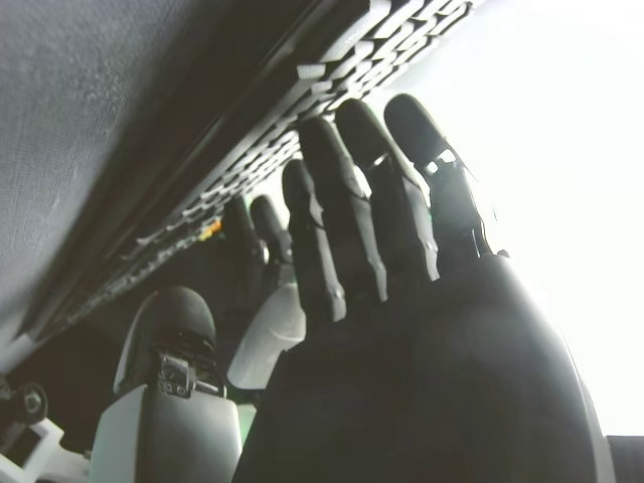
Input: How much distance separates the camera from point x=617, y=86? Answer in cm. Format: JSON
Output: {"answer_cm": 34.6}
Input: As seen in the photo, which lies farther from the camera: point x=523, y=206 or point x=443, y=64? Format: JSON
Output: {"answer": "point x=523, y=206"}
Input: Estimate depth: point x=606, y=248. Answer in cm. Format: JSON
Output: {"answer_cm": 44.7}
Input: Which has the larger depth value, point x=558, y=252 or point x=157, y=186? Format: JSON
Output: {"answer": "point x=558, y=252"}
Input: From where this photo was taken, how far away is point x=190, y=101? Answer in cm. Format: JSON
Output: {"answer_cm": 9.9}
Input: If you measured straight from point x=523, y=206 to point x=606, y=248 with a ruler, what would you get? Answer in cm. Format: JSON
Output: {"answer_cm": 12.9}
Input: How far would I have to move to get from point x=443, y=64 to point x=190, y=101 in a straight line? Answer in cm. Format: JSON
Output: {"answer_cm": 36.0}
